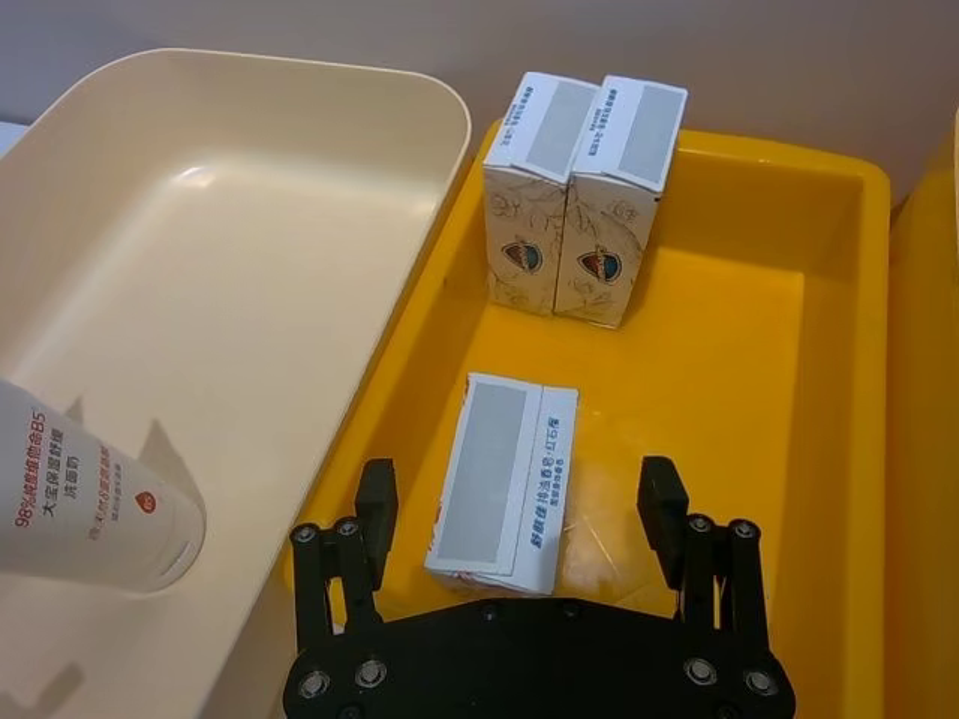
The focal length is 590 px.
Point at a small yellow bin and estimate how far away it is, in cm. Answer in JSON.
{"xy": [781, 345], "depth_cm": 29.0}
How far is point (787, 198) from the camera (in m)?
0.27
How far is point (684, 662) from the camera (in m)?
0.11
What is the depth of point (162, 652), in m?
0.25
